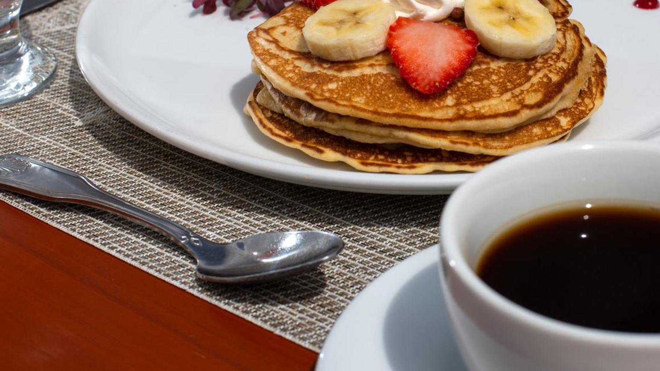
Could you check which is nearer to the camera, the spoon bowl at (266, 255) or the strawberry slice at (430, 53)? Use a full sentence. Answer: Checking the spoon bowl at (266, 255) against the strawberry slice at (430, 53), the one with less depth is the spoon bowl.
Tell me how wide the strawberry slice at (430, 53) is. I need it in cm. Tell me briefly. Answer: The strawberry slice at (430, 53) is roughly 3 cm across.
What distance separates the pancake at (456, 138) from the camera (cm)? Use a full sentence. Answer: Seen from the camera, the pancake at (456, 138) lies at a depth of 47 cm.
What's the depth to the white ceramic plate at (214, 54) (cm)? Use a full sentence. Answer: The distance from the camera to the white ceramic plate at (214, 54) is 55 cm.
